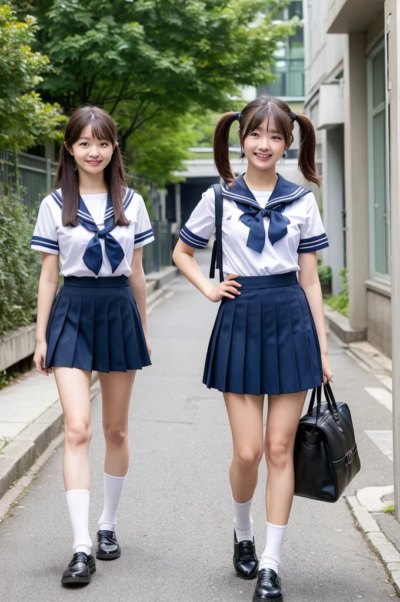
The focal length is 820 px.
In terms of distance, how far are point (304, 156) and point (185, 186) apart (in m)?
51.4

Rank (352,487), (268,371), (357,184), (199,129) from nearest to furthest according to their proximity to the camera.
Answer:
(268,371), (352,487), (357,184), (199,129)

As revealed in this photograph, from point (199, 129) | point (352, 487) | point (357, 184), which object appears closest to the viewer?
point (352, 487)

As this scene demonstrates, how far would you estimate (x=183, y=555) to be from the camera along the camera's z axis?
13.2ft

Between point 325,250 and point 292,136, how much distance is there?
14916mm

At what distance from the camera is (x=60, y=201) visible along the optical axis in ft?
12.3

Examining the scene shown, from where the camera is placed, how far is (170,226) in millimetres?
29453

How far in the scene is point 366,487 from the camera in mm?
5234

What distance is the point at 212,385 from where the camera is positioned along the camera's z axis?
3.56 m

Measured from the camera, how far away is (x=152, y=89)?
16.2m

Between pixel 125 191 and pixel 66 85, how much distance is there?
11.6 meters

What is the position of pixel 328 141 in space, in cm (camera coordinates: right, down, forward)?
(272, -338, 1728)

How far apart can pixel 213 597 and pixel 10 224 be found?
581cm

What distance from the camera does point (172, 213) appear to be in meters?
51.1

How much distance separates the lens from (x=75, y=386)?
3.64 metres

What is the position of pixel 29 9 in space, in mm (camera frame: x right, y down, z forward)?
(-3014, -5141, 14406)

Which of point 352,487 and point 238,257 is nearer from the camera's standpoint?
point 238,257

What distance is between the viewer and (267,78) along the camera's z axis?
57.0ft

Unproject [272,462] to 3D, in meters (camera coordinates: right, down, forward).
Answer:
(0.31, 0.68, 3.43)

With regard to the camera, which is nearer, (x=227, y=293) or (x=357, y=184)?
(x=227, y=293)

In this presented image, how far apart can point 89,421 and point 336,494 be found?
1.12m

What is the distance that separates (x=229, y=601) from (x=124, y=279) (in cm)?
150
